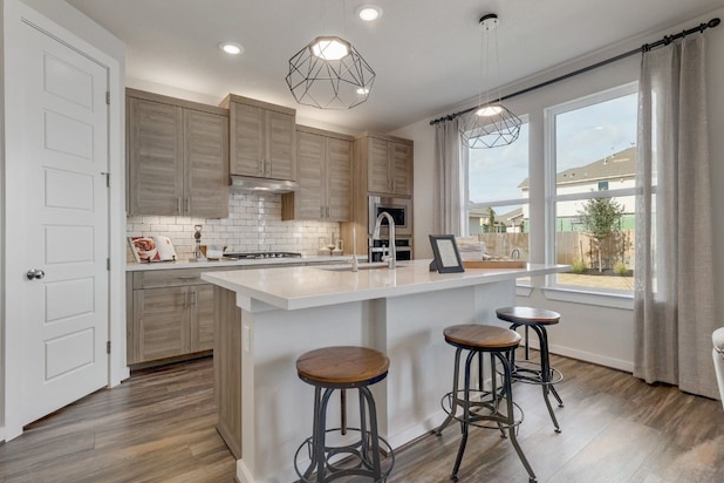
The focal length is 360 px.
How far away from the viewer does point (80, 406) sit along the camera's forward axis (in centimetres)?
251

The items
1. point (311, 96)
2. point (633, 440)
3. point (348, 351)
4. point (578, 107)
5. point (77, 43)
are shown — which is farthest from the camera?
point (311, 96)

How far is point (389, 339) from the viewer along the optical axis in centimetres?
198

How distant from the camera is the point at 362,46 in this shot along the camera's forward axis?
3.14 m

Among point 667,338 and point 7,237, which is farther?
point 667,338

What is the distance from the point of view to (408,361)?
2067 millimetres

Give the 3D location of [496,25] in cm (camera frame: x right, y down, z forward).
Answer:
(103, -166, 282)

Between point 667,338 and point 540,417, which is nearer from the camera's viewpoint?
point 540,417

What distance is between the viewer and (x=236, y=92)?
4067mm

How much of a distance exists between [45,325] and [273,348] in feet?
5.91

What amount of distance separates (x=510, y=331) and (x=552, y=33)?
2.51m

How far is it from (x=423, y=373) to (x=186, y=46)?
321cm

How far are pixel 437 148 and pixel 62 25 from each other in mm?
3800

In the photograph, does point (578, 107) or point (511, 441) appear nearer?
point (511, 441)

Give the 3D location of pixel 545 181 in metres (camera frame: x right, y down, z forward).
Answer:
(1.87, -0.61, 3.74)

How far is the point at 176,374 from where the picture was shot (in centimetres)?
311

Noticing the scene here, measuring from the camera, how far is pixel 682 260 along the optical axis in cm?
274

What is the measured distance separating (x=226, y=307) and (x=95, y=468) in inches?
39.0

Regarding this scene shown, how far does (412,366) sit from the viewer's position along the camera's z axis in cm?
209

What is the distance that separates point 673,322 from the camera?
111 inches

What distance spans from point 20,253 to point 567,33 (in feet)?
13.8

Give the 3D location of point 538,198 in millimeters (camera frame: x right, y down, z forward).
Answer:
(1822, -440, 3795)

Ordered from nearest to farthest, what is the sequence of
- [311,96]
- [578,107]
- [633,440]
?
[633,440] < [578,107] < [311,96]
